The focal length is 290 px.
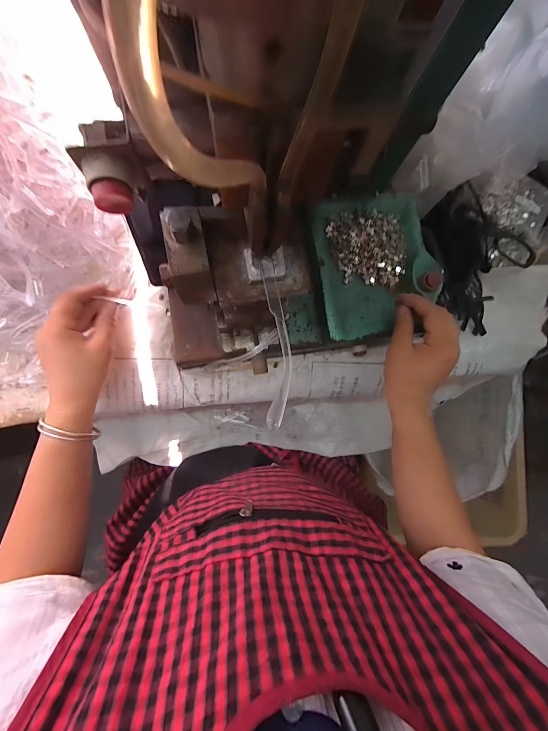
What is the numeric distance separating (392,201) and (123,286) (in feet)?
1.360

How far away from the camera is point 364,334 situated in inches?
15.38

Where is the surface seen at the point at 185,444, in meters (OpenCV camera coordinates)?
(-0.156, 0.140, 0.509)

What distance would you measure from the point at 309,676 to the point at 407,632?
0.271 feet

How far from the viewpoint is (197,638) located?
18.5cm

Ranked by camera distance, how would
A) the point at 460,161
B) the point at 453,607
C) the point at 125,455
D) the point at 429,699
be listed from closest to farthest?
1. the point at 429,699
2. the point at 453,607
3. the point at 460,161
4. the point at 125,455

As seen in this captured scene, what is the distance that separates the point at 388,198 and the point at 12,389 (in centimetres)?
60.1

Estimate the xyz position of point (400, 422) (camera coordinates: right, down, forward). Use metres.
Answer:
(0.156, 0.070, 0.356)

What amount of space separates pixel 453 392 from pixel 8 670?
84.7cm

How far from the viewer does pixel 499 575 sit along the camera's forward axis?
27.8 cm

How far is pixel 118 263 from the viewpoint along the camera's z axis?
43.3cm

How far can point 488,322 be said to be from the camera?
51.1 cm

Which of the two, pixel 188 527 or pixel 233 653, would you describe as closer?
pixel 233 653

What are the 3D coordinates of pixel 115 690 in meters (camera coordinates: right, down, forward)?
(-0.091, 0.186, 0.165)

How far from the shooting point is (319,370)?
44.8 cm

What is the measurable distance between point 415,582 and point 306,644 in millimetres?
112

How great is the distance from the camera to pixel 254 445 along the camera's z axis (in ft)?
1.571

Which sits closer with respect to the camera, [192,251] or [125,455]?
[192,251]

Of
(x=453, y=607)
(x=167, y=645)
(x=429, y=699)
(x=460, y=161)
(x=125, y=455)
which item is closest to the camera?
(x=429, y=699)

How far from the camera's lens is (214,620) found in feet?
0.632

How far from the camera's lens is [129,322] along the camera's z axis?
1.316 feet

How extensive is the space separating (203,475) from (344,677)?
30.1cm

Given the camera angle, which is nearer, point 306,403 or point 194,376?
point 194,376
